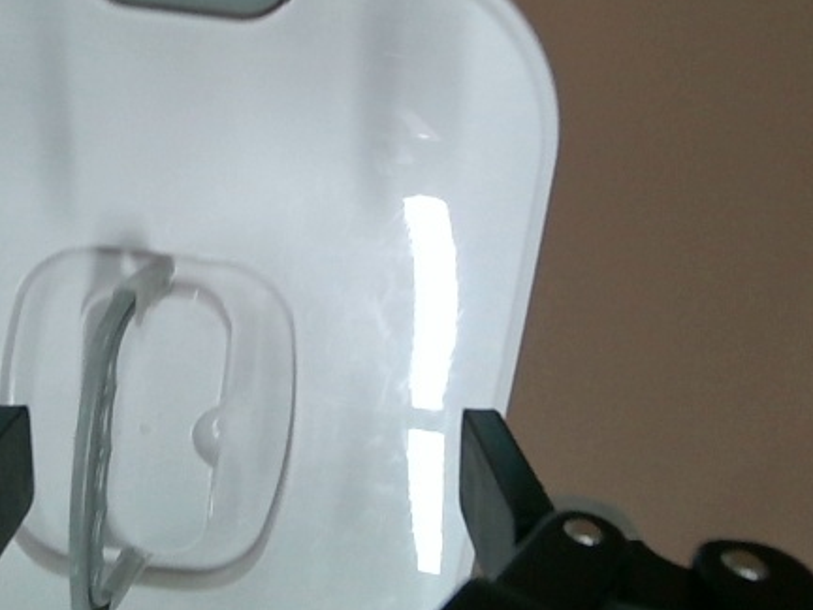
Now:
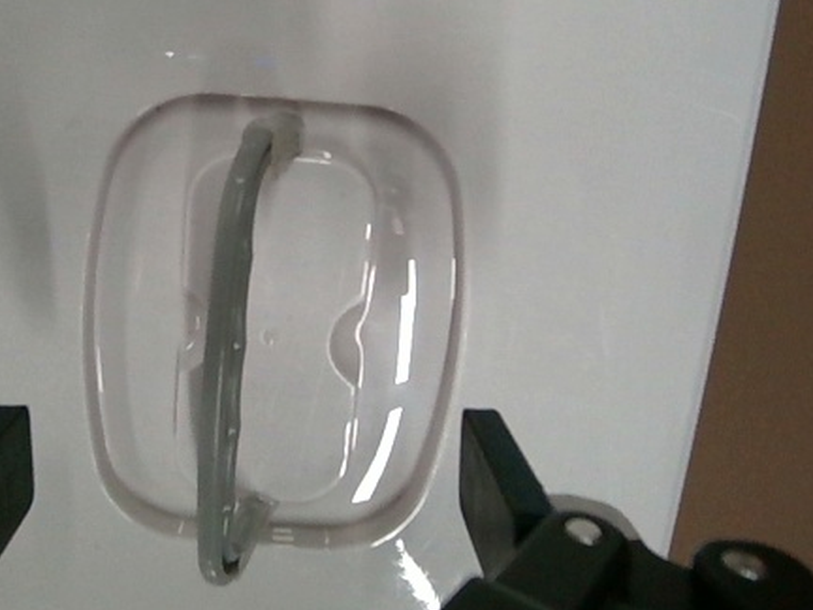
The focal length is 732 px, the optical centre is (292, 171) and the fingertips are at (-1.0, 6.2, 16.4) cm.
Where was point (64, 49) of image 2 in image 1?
out of view
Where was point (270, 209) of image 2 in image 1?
[144, 334]
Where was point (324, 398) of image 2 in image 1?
[188, 476]
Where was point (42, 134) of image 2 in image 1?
out of view
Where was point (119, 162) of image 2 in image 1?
[27, 295]
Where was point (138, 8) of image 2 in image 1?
[43, 180]
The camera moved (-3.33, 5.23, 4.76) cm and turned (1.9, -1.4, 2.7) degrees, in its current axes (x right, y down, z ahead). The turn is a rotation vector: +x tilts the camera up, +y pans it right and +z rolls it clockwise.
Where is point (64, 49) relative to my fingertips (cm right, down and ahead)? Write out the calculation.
Match in image 1: out of view, so can't triangulate
Depth by eye ≈ 17.8 cm
Right of the camera = (x - centre x) · depth / focal length = (64 - 292) · 17.8 / 732 = -5.5 cm
Down from the camera = (y - centre y) · depth / focal length = (49 - 171) · 17.8 / 732 = -3.0 cm
From the fingertips = (right, down, depth) - fingertips = (-5.5, -3.0, 17.8) - (-1.0, 6.2, 16.4) = (-4.5, -9.2, 1.4) cm
Between the fingers? no
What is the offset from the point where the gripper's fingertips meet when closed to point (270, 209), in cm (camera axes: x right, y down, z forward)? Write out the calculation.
Match in image 1: (144, 334)
Lens distortion: small
Without the rotation = (144, 334) rotated by (-1.9, 1.4, -2.7) degrees = (170, 365)
Shift in y = 365 - 209 = 156 px
Pixels from centre = 365 - 171 = 194 px
Depth = (focal length · move down - pixels from centre · move ahead) / shift = (732 · 5.23 - 194 · 4.76) / 156 = (3828.36 - 923.44) / 156 = 2904.92 / 156 = 18.6 cm
Right of the camera = (x - centre x) · depth / focal length = (270 - 292) · 18.6 / 732 = -0.6 cm
Down from the camera = (y - centre y) · depth / focal length = (209 - 171) · 18.6 / 732 = 1.0 cm
From the fingertips = (right, down, depth) - fingertips = (-0.6, 1.0, 18.6) - (-1.0, 6.2, 16.4) = (0.4, -5.2, 2.2) cm
Between the fingers? no
